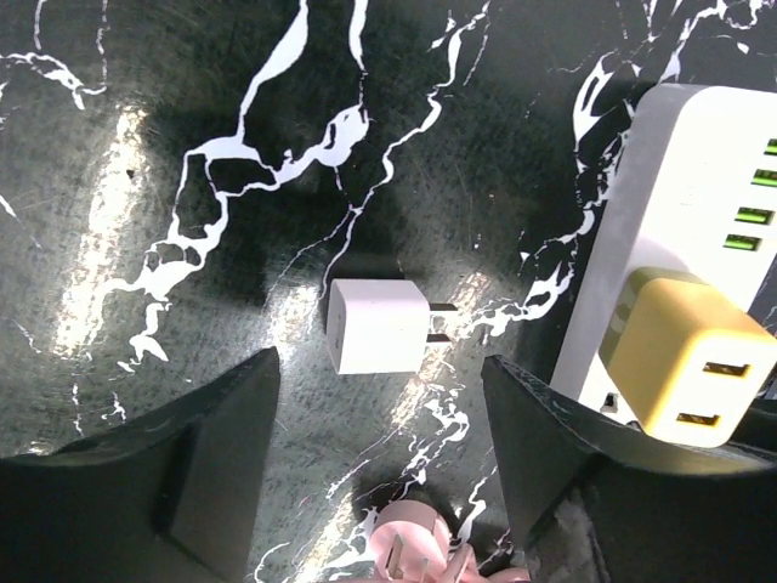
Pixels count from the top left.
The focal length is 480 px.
Please say distance from gripper finger tip until the white plug at (379, 318). about 1.2 centimetres
Please say distance from gripper finger tip until the yellow plug at (688, 361). about 8.6 centimetres
Please say distance from gripper finger tip until the white power strip. about 12.1 centimetres
